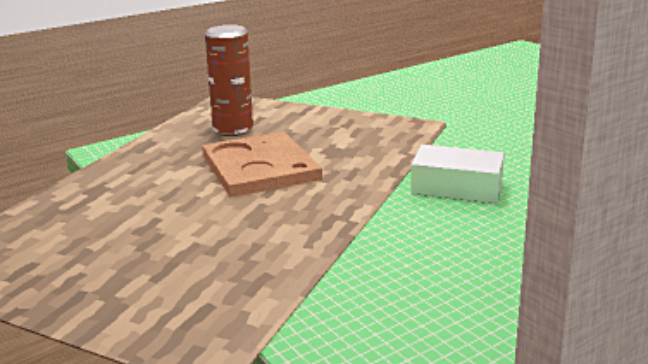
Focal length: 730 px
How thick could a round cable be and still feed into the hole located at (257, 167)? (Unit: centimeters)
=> 4cm
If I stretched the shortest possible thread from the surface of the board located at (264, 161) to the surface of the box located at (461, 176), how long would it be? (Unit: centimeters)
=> 10cm
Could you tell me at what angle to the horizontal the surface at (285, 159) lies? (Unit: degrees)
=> 1 deg
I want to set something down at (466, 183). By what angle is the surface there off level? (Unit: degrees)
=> 90 deg
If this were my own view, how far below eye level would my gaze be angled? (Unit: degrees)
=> 25 deg
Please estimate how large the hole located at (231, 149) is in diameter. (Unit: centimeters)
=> 5cm
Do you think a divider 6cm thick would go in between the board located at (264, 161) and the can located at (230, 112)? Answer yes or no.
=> No
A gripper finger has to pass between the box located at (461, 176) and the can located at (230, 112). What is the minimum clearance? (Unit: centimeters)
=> 24cm
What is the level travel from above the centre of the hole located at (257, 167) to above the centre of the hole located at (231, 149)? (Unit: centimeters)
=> 6cm
